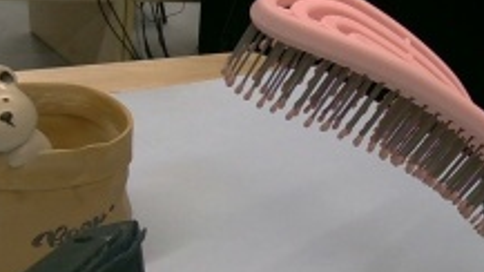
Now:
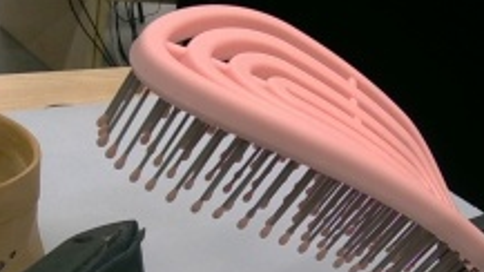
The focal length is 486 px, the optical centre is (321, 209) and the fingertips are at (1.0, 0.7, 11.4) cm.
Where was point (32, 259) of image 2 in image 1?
[122, 215]
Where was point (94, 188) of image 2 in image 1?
[159, 162]
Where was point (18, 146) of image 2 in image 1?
[111, 115]
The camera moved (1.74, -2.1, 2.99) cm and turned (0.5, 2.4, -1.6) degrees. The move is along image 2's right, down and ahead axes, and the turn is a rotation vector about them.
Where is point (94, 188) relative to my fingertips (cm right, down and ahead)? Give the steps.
In image 1: (159, 162)
Lens distortion: small
Corrected for the turn = (159, 162) rotated by (-0.5, -2.4, 1.6) degrees = (138, 161)
Disparity in x = 138 − 94 = 44 px
Pixels from centre = 138 − 321 = -183 px
Depth = (focal length × move right − pixels from centre × move ahead) ÷ disparity = (486 × 1.74 − (-183) × 2.99) ÷ 44 = (845.64 − (-547.17)) ÷ 44 = 1392.81 ÷ 44 = 31.7 cm
Right of the camera = (x − centre x) × depth ÷ focal length = (94 − 321) × 31.7 ÷ 486 = -14.8 cm
Down from the camera = (y − centre y) × depth ÷ focal length = (188 − 209) × 31.7 ÷ 486 = -1.4 cm
Offset = (right, down, depth) − fingertips = (-14.8, -1.4, 31.7) − (1.0, 0.7, 11.4) = (-15.8, -2.1, 20.3) cm
Would closing now pinch that exact spot? no
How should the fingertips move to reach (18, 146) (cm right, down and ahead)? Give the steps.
In image 1: (111, 115)
Lens distortion: small
Corrected for the turn = (111, 115) rotated by (-0.5, -2.4, 1.6) degrees = (89, 111)
Disparity in x = 89 − 18 = 71 px
Pixels from centre = 89 − 321 = -232 px
Depth = (focal length × move right − pixels from centre × move ahead) ÷ disparity = (486 × 1.74 − (-232) × 2.99) ÷ 71 = (845.64 − (-693.68)) ÷ 71 = 1539.32 ÷ 71 = 21.7 cm
Right of the camera ≈ -13.7 cm
Down from the camera ≈ -2.9 cm
Offset = (right, down, depth) − fingertips = (-13.7, -2.9, 21.7) − (1.0, 0.7, 11.4) = (-14.7, -3.6, 10.3) cm
Would closing now pinch that exact spot? no
